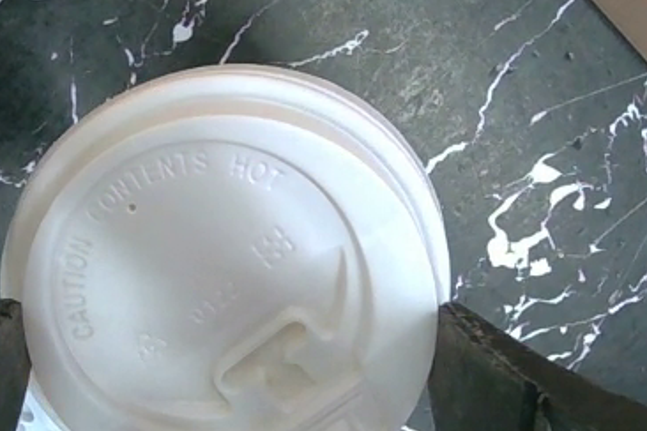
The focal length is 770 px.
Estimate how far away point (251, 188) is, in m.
0.14
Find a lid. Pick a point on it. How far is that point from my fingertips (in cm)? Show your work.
Where the fingertips would meet: at (224, 317), depth ≈ 14.9 cm
Lid: at (228, 262), depth ≈ 14.2 cm
Ahead = object depth - fingertip depth = 14.2 - 14.9 = -0.7 cm
Right of the fingertips ≈ 0.1 cm
Down from the fingertips ≈ -1.1 cm
Total distance = √(ahead² + right² + down²) = √((-0.7)² + 0.1² + (-1.1)²) = 1.3 cm
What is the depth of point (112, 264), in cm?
14.3
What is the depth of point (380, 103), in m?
0.26
